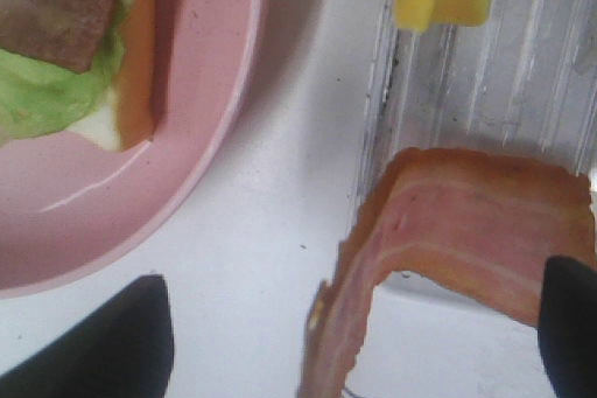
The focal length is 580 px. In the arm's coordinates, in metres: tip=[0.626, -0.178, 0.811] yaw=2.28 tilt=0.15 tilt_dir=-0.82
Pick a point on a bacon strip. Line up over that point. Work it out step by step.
Bacon strip: pixel (468, 218)
Spot straight below the gripper: (373, 181)
Gap right in the image: about 0.027 m
Gap up in the image: about 0.001 m
Image right, in the arm's axes = (cos(yaw), sin(yaw)) = (cos(2.28), sin(2.28)) = (-0.651, 0.759)
Image up, in the arm's axes = (-sin(yaw), cos(yaw)) = (-0.759, -0.651)
Move = gap right * image right + gap up * image up = 0.027 * (-0.651, 0.759) + 0.001 * (-0.759, -0.651) = (-0.018, 0.020) m
Target = tip + move = (0.626, -0.178) + (-0.018, 0.020) = (0.608, -0.158) m
Length of the move = sqrt((-0.018)^2 + 0.020^2) = 0.027 m
Lined up already (within 0.02 m)? 0.027 >= 0.02, so no
